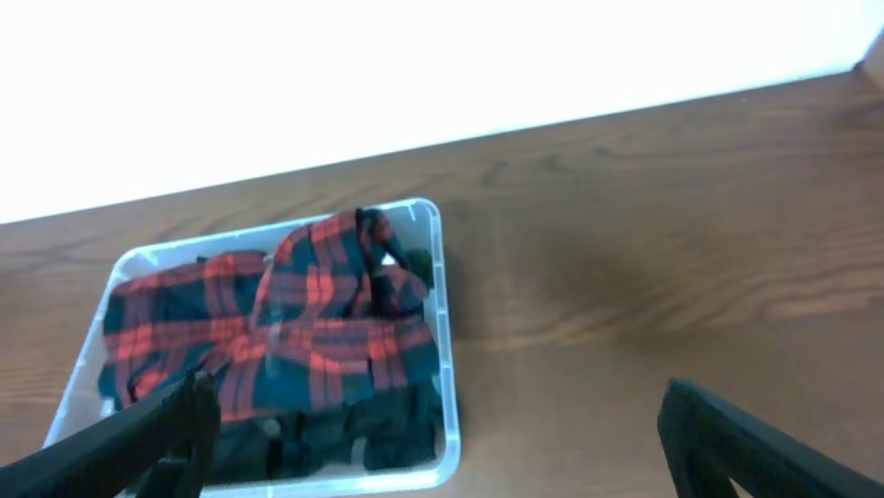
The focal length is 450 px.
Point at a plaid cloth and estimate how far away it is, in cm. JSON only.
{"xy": [301, 325], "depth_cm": 39.2}
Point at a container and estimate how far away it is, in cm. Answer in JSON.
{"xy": [412, 213], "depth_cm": 49.1}
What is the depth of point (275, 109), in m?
0.64
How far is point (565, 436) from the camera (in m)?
0.45
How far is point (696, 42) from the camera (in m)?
0.59
